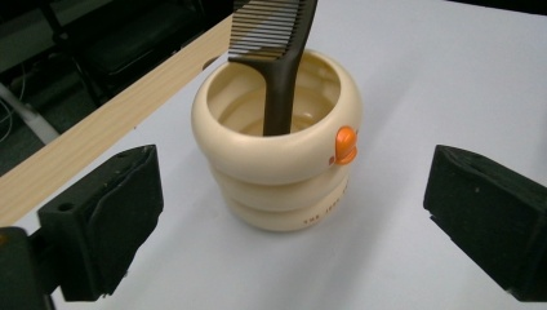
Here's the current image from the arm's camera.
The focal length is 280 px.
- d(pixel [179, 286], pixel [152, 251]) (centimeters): 3.7
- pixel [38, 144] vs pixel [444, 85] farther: pixel [38, 144]
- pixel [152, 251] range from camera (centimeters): 21.3
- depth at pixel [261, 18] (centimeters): 16.7
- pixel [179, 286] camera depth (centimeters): 19.5
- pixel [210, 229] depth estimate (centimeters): 21.9
